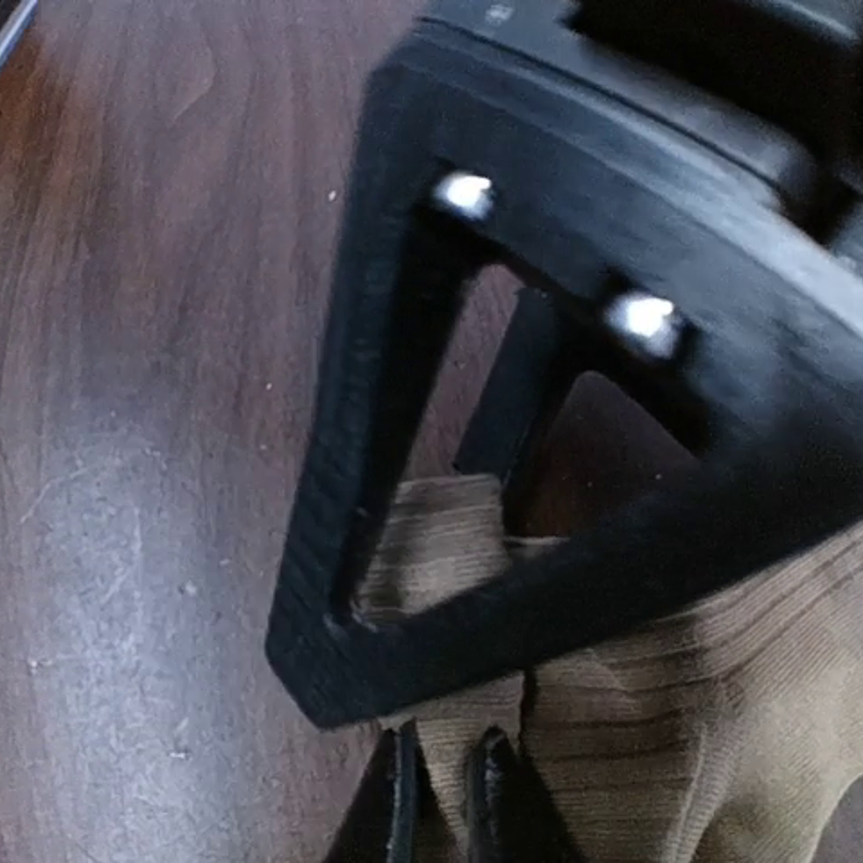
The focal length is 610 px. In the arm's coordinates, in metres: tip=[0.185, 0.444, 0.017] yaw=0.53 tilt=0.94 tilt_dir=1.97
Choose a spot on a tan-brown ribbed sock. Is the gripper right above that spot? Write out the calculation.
Tan-brown ribbed sock: pixel (707, 736)
Where the gripper would land: (444, 754)
Error right in the image ≈ 0.051 m
Error up in the image ≈ -0.001 m
Image right, in the arm's axes = (cos(yaw), sin(yaw)) = (cos(0.53), sin(0.53)) = (0.863, 0.506)
Image up, in the arm's axes = (-sin(yaw), cos(yaw)) = (-0.506, 0.863)
Move = error right · image right + error up · image up = 0.051 · (0.863, 0.506) + (-0.001) · (-0.506, 0.863) = (0.045, 0.025) m
New position = tip + move = (0.185, 0.444) + (0.045, 0.025) = (0.230, 0.469) m
Distance to move = √(0.045² + 0.025²) = 0.051 m
Lined up (within 0.02 m)? 0.051 ≥ 0.02, so no
